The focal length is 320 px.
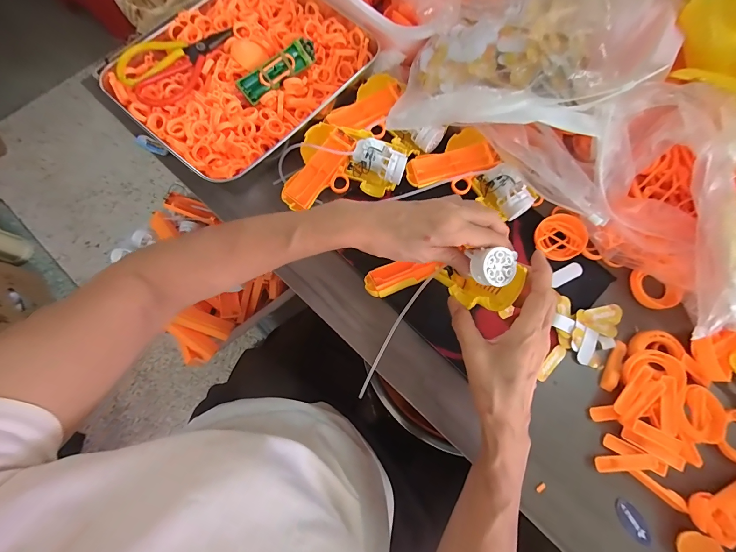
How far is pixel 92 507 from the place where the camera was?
0.169m

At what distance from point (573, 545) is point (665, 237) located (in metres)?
0.356

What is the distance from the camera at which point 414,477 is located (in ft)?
1.442

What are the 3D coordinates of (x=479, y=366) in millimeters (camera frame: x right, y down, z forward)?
(96, 78, 280)

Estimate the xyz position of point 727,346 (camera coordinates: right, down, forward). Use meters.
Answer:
(0.413, 0.081, 0.373)

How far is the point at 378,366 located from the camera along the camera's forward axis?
1.204 feet

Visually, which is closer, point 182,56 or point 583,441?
point 583,441

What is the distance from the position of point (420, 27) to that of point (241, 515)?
544mm

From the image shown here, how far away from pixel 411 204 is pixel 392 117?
7.16 inches

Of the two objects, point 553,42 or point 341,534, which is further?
point 553,42

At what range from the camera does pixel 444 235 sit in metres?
0.270

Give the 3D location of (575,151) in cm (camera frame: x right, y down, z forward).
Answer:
(28.7, -17.3, 44.8)

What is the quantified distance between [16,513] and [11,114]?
5.908 ft

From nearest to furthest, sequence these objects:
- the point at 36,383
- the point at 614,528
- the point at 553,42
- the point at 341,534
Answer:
the point at 36,383 → the point at 341,534 → the point at 614,528 → the point at 553,42

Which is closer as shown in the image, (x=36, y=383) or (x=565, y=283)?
(x=36, y=383)

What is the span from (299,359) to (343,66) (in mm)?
481

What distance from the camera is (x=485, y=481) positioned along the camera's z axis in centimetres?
27.6

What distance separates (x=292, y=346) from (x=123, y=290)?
0.379 metres

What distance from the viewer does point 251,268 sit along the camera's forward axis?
29.9 cm

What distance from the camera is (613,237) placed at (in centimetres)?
38.7

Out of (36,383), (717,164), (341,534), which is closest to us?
(36,383)

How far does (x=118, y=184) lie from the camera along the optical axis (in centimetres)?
125.7

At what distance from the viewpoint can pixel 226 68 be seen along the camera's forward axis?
42.7 cm
